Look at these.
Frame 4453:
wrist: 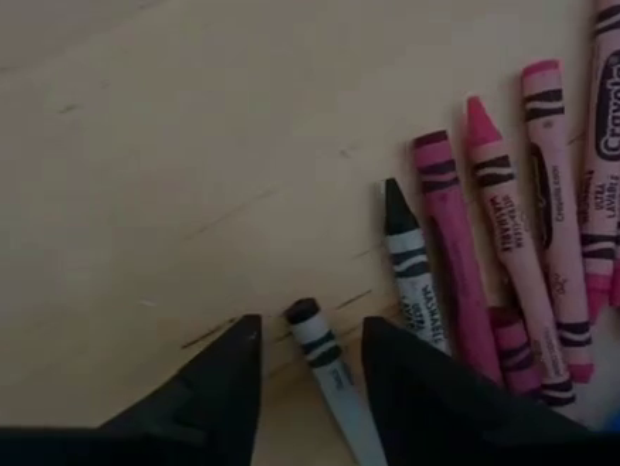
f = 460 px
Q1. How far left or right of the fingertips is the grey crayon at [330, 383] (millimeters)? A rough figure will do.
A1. 3 millimetres to the right, roughly.

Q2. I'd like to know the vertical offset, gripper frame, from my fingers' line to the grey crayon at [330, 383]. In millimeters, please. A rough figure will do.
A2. Moving 10 millimetres down aligns it.

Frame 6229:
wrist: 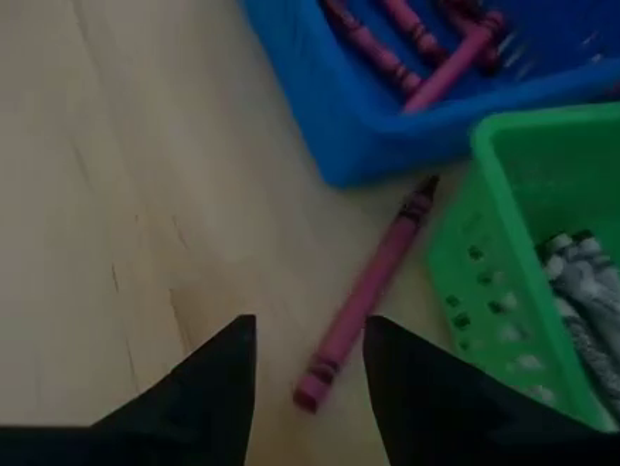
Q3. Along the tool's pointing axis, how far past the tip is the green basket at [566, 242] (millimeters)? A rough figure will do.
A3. Something like 49 millimetres.

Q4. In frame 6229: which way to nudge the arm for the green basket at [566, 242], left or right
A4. Hmm, right.

